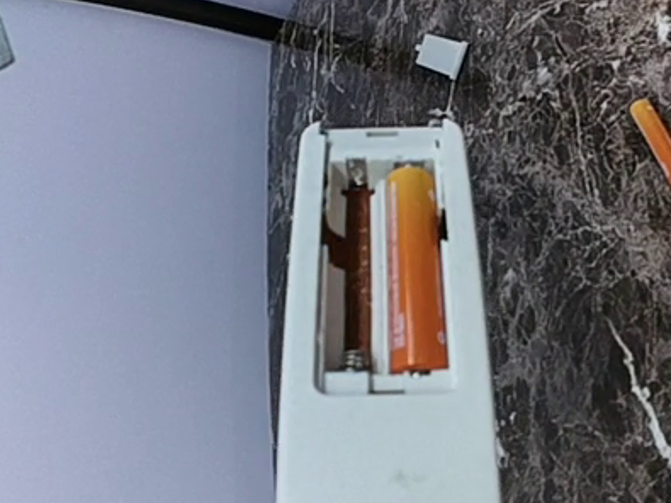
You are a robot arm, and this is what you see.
**Between the surface at column 649, row 167 and the surface at column 141, row 333, how far is it? Round it.**
Roughly 56 cm.

**How far off is the surface at column 7, row 182 from whoever took this picture? Round it.**
Roughly 63 cm.

**Find the depth of the surface at column 576, row 342. Round it.**
Roughly 25 cm.

